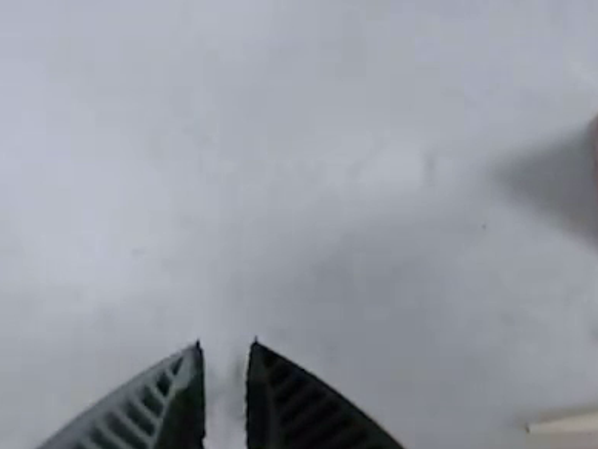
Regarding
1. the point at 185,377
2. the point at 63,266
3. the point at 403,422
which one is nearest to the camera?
the point at 185,377

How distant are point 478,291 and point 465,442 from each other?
4.4 cm

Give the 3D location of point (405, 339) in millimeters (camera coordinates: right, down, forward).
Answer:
(30, 33, 203)

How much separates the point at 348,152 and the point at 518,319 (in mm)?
76

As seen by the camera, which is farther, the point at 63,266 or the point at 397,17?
the point at 397,17

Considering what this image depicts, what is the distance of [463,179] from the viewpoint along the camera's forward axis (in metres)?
0.228

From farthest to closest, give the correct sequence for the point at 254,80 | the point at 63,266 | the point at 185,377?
the point at 254,80, the point at 63,266, the point at 185,377

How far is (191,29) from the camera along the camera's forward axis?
26.9cm

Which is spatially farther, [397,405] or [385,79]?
[385,79]

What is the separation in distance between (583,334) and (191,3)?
18.6 centimetres

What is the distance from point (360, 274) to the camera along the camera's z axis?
8.42 inches

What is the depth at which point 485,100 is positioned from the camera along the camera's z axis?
243mm

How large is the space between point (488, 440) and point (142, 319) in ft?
0.342

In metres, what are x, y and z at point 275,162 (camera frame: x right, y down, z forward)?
(-0.008, -0.021, 0.236)

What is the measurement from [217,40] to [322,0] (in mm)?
44

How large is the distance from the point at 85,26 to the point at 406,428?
0.195 metres

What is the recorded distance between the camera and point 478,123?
239mm

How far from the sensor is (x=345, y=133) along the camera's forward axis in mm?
240

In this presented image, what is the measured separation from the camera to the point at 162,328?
20.8 centimetres

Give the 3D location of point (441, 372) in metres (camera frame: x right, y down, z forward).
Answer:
(0.040, 0.042, 0.198)

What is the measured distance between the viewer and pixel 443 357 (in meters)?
0.200

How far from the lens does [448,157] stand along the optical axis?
23.3 centimetres
